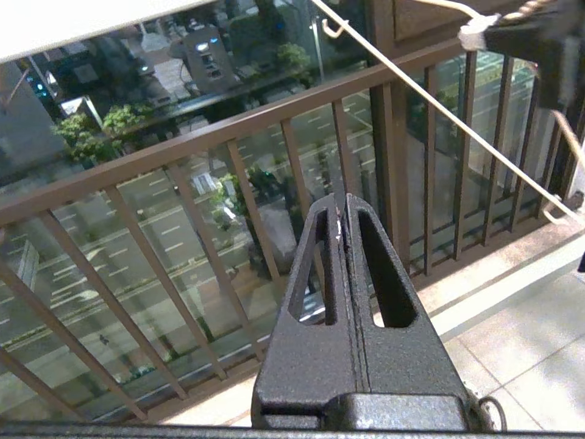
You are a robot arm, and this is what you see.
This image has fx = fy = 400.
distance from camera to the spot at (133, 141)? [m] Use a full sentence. Along the camera's viewing axis, the spot at (133, 141) is 0.782 m out.
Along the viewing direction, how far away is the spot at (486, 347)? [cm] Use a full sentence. The camera sees the spot at (486, 347) at a depth of 137.0 cm.
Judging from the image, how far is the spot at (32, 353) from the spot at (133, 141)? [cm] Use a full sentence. The segment joining the spot at (32, 353) and the spot at (133, 141) has a length of 55.4 cm.
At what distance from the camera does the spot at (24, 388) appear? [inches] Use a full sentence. Looking through the camera, the spot at (24, 388) is about 37.3 in away.
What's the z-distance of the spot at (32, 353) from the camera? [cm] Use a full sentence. The range from the camera to the spot at (32, 353) is 91.2 cm.
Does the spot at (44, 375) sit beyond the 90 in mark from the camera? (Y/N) N.
